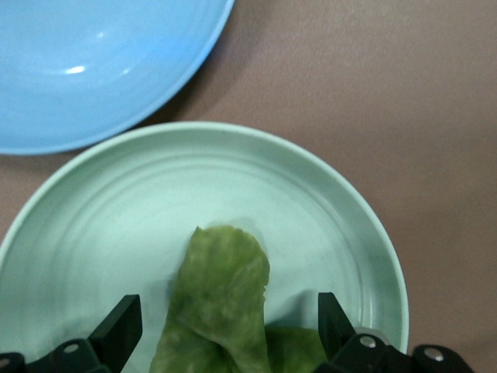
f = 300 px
In this image, the pale green plate @ (102, 233) sits on the gripper's left.
Seen from the gripper's frame, the fingertips reach the green wrinkly lettuce @ (214, 332) by moving 0.006 metres left, 0.004 metres down and 0.026 metres back.
The camera is separated from the pale green plate @ (102, 233) by 0.151 metres.
Aiming the end effector at the pale green plate @ (102, 233) requires, in the camera image, a move up.
